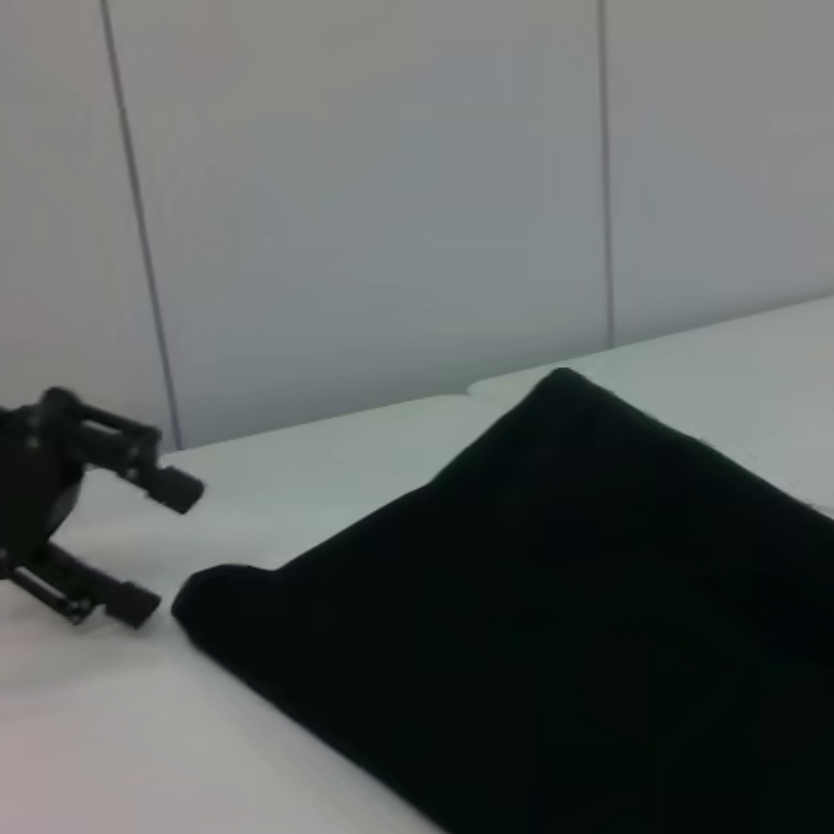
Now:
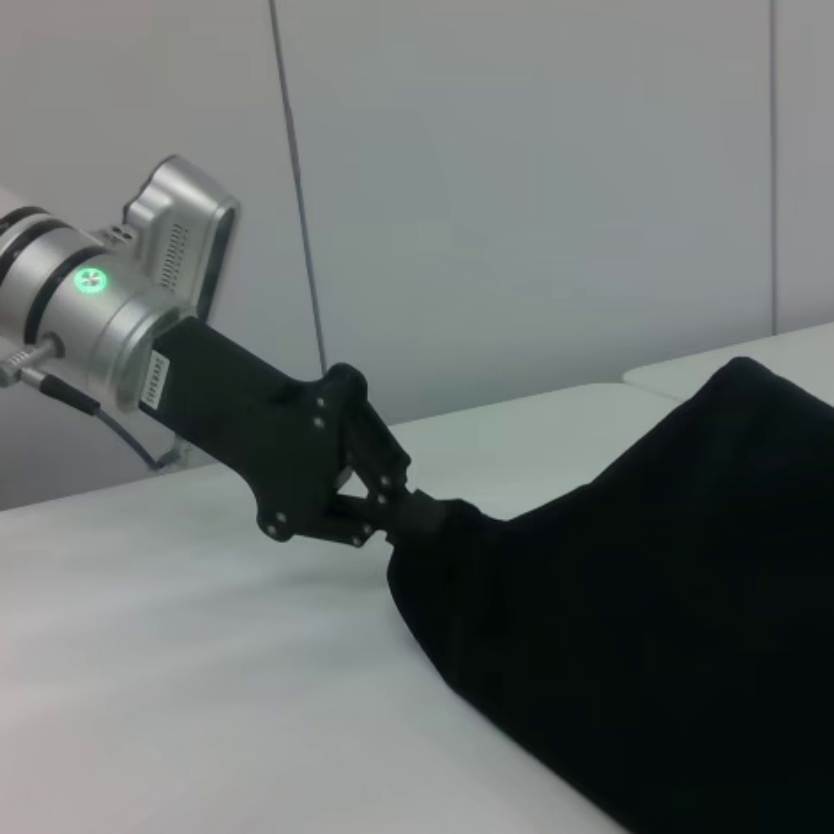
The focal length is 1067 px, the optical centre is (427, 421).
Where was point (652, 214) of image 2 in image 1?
[493, 229]
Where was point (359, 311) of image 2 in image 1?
[203, 325]
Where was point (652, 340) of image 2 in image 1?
[497, 351]
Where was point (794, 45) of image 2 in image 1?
[622, 68]
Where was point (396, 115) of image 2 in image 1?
[236, 128]
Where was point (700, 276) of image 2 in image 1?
[541, 289]
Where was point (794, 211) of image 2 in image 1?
[627, 227]
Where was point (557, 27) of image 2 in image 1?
[395, 45]
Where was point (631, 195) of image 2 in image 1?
[472, 210]
